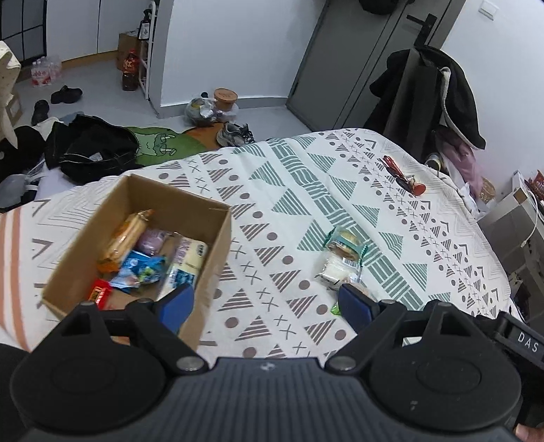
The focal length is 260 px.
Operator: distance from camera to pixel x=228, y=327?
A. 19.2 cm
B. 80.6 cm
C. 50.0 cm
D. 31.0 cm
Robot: D
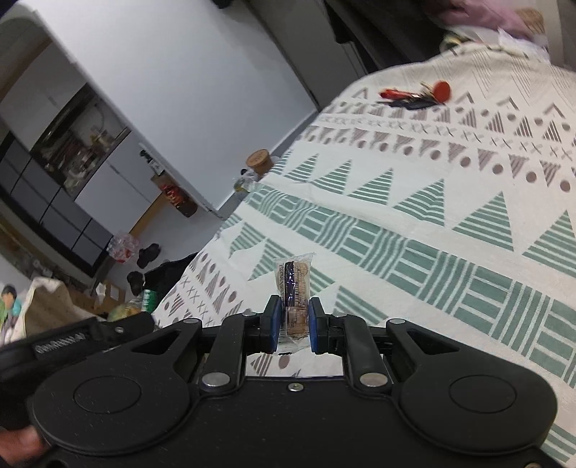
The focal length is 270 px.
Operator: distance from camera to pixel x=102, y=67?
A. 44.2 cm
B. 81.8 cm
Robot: B
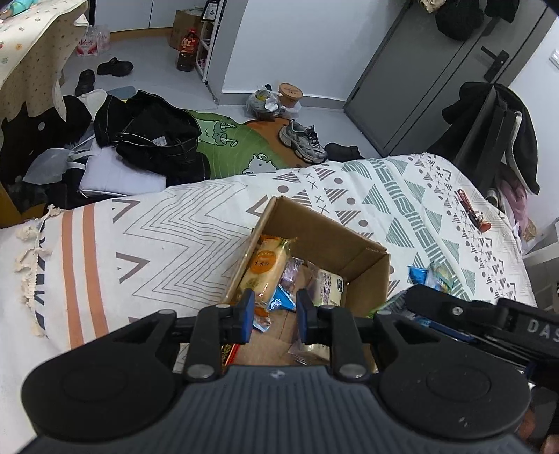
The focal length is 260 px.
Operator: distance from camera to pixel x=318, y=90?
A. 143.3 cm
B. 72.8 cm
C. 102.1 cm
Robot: A
